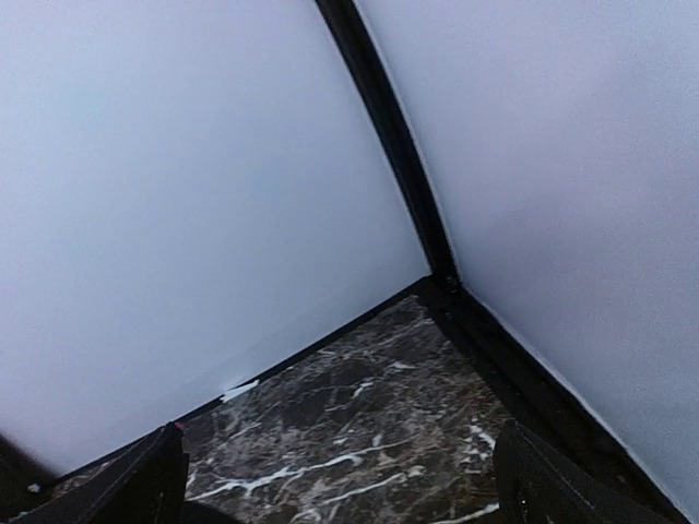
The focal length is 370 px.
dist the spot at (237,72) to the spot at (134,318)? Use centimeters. roughly 31.3 cm
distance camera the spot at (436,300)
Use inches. roughly 18.7 in
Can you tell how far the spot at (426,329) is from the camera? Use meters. roughly 0.441 m
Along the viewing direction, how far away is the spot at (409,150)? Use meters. roughly 0.402 m
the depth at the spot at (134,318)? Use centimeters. roughly 41.7 cm
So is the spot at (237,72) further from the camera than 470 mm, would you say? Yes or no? no
